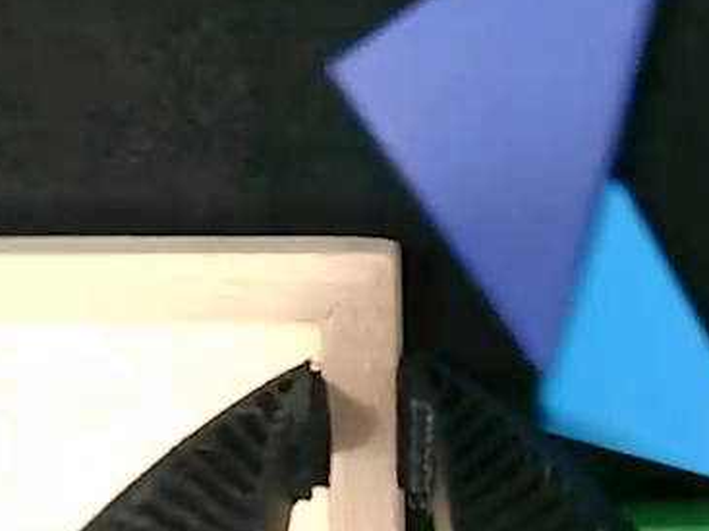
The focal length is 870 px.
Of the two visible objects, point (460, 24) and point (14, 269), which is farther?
point (14, 269)

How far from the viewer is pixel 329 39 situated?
0.115m

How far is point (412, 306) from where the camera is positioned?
12.4cm

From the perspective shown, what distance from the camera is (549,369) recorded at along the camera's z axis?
0.380ft

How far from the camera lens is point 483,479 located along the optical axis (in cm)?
10.0

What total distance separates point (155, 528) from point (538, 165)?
0.200 ft

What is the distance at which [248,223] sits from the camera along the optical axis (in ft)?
0.407

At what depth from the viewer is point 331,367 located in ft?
0.403

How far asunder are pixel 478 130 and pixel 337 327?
3.4cm

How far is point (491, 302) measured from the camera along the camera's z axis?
0.400 feet

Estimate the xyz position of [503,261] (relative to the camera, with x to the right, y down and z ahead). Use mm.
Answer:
(19, 0, 112)

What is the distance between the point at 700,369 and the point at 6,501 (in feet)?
0.344

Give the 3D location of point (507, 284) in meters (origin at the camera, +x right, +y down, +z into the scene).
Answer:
(0.020, 0.003, 0.113)

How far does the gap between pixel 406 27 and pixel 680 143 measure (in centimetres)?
3.9

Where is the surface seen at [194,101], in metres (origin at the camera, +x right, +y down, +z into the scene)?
(-0.022, -0.022, 0.120)

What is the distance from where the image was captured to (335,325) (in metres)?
0.121

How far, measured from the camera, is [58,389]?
0.133m

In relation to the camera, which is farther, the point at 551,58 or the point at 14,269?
the point at 14,269

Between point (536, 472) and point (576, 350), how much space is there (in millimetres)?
20

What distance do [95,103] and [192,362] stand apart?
39mm

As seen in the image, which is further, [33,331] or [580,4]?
[33,331]
